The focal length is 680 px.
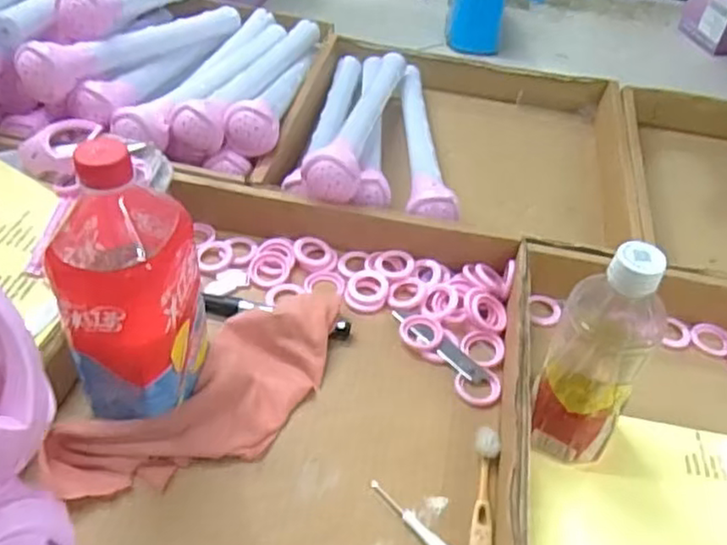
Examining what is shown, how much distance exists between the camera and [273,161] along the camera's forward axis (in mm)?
675

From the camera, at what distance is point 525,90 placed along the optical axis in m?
0.876

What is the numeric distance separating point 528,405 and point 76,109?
51.1 cm

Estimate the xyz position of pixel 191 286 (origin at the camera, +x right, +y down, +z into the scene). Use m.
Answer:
(-0.117, 0.009, 0.464)

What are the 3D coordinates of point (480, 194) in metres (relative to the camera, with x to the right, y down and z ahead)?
(0.130, -0.087, 0.752)

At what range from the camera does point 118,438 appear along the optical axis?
481 mm

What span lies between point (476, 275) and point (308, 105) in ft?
1.000

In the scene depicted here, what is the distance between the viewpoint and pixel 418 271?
2.077ft

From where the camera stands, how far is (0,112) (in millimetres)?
719

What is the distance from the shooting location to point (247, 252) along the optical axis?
645 mm

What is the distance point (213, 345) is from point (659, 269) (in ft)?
1.074

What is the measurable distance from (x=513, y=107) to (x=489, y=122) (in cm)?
5.3

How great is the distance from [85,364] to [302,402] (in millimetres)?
163

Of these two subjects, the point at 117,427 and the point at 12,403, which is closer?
the point at 12,403

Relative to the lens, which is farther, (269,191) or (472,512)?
(269,191)

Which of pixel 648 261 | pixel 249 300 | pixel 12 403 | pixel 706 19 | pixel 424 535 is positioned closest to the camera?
pixel 12 403

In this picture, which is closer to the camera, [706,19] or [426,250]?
[426,250]

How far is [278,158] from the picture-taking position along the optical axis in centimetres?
68.2

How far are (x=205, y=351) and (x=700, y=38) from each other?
3.114 ft

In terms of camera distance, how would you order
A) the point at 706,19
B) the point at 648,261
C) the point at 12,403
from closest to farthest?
the point at 12,403 → the point at 648,261 → the point at 706,19

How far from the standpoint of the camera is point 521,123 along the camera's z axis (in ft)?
2.837

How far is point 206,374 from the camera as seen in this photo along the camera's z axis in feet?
1.691

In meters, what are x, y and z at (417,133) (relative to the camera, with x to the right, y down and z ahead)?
(0.062, -0.159, 0.774)
